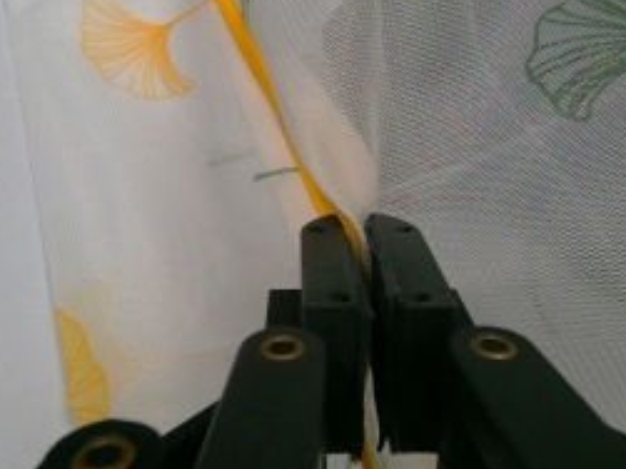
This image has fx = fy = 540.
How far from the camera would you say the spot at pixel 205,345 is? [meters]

0.154

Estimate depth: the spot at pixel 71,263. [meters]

0.159

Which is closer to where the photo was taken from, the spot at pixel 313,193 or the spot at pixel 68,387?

spot at pixel 68,387

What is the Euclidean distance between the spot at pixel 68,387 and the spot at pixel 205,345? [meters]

0.038

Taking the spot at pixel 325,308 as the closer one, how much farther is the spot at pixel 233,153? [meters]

0.097

